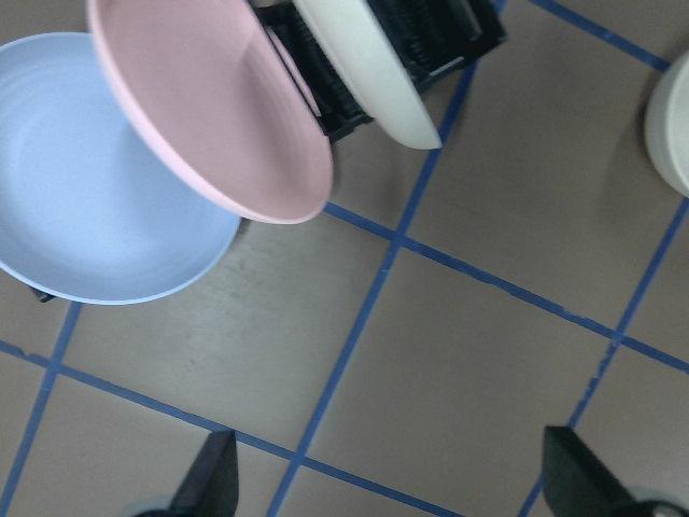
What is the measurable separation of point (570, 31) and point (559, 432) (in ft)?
1.324

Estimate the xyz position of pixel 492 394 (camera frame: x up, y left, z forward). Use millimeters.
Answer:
(-137, -139, 503)

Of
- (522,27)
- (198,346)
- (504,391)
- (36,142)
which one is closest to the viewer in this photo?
(36,142)

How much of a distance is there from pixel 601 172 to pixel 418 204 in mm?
172

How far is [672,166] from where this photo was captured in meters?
0.421

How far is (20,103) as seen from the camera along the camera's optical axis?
1.249 ft

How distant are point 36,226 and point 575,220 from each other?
46.4 cm

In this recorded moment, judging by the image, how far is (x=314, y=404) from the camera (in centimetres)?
48.8

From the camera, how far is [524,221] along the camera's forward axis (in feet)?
1.531

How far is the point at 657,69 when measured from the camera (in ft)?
1.452

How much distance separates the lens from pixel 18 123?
1.264 ft

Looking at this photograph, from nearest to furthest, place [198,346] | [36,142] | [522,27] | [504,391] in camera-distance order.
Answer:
1. [36,142]
2. [522,27]
3. [198,346]
4. [504,391]

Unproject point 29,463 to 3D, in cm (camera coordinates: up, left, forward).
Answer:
(-19.5, 30.7, 47.5)

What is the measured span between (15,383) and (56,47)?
0.296 meters

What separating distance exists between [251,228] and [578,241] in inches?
12.00

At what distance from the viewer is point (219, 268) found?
454 mm

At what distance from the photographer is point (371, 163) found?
444 millimetres

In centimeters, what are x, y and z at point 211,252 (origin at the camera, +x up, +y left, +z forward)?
(0.4, 11.1, 39.4)

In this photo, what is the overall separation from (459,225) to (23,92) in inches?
14.52

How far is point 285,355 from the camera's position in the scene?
1.559ft

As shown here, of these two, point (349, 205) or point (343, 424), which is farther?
point (343, 424)

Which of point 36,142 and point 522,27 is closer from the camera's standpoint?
point 36,142

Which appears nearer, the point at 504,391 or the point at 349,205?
the point at 349,205
